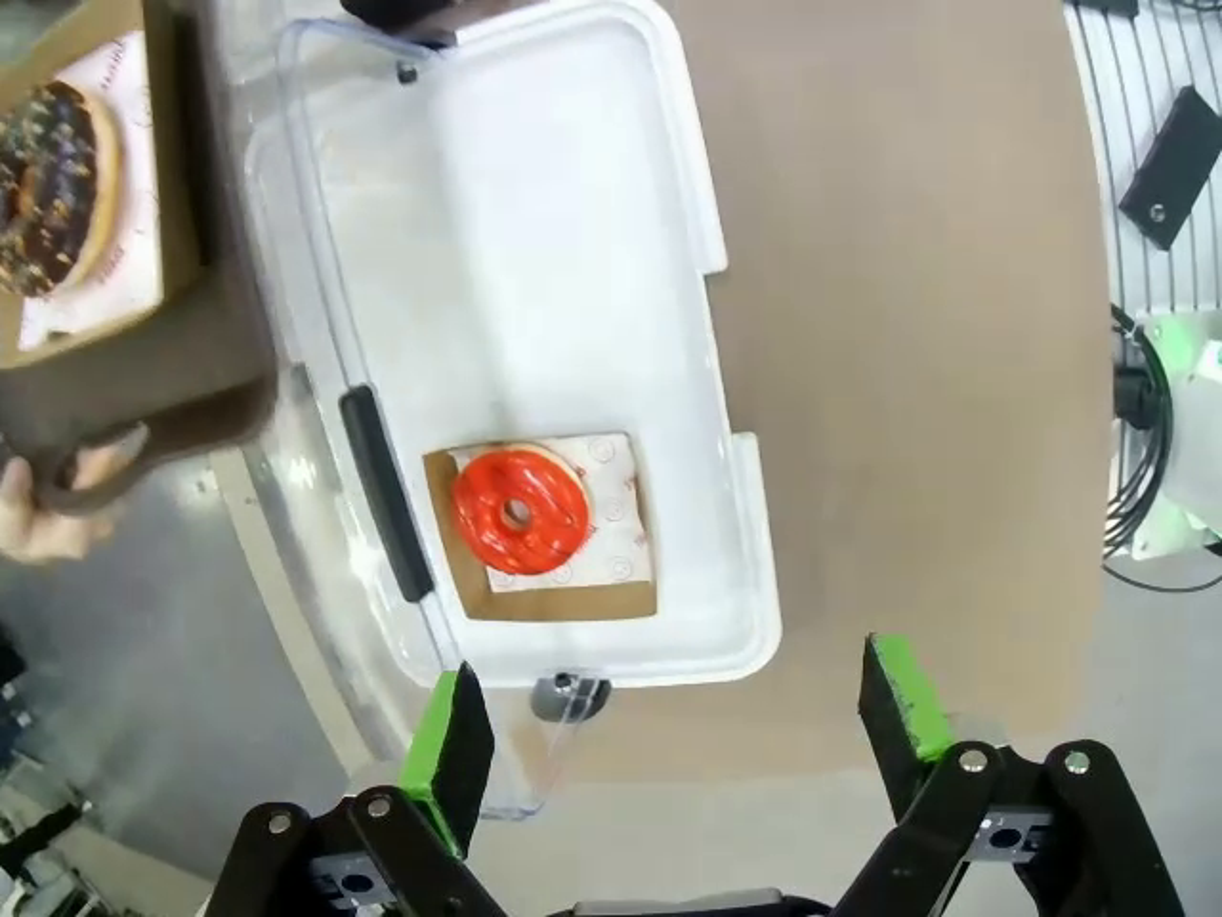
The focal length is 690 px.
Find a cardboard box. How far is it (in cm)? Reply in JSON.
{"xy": [625, 600], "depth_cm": 45.2}
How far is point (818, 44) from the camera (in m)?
0.346
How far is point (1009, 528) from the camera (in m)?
0.436
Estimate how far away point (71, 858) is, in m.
2.308
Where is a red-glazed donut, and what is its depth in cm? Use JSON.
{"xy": [520, 501], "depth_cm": 42.4}
